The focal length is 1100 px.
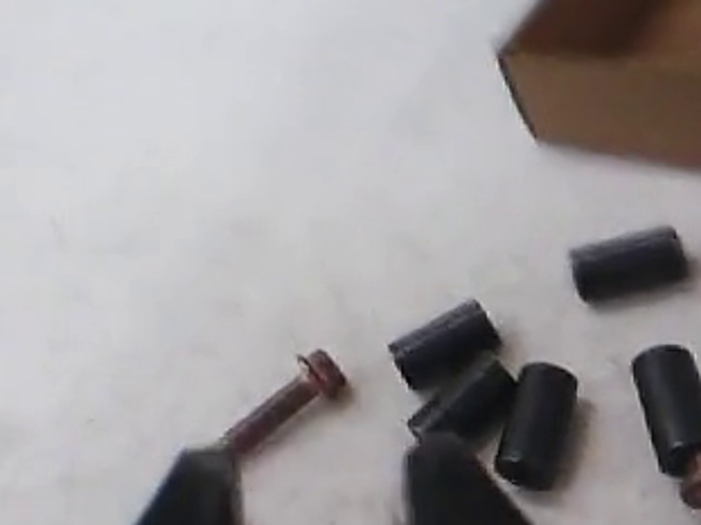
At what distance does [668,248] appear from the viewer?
31.0cm

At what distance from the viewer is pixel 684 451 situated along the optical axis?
0.27 m

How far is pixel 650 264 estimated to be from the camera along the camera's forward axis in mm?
312

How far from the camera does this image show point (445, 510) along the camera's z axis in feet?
0.35

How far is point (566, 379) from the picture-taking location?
0.30 meters

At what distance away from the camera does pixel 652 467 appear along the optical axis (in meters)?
0.28

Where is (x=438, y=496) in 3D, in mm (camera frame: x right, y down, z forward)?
(9, 23, 110)

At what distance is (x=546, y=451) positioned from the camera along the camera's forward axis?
0.29 metres

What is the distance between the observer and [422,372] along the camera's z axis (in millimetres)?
325

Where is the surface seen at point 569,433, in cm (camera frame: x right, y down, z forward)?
(5.8, 4.6, 30.1)

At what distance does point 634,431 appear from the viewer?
0.962ft
